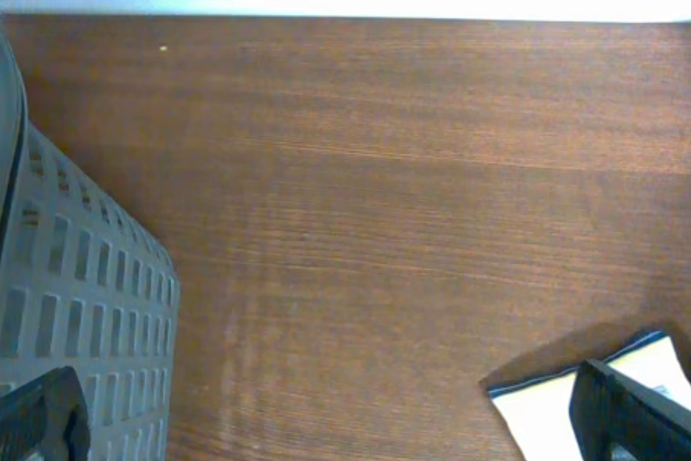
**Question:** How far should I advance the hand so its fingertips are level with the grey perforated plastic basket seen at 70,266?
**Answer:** 13.6 cm

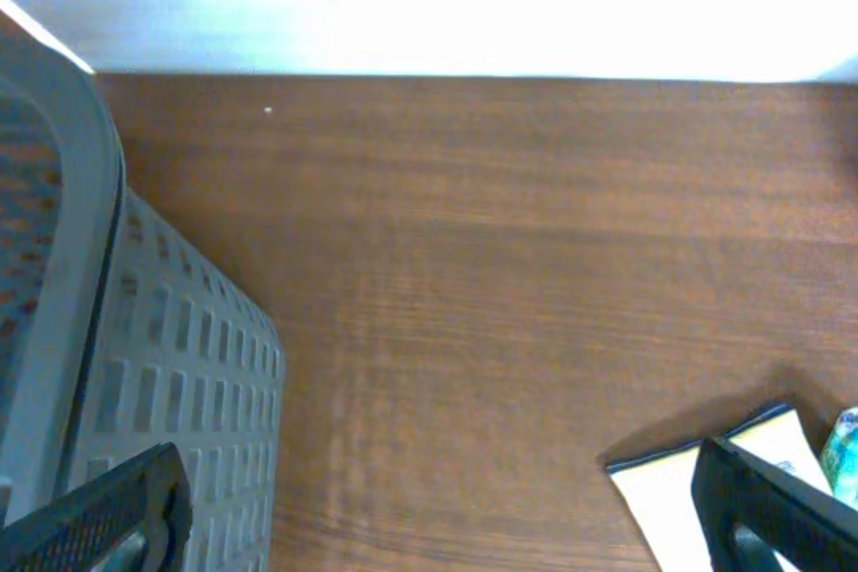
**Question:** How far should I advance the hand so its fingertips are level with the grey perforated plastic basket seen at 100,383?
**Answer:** 7.9 cm

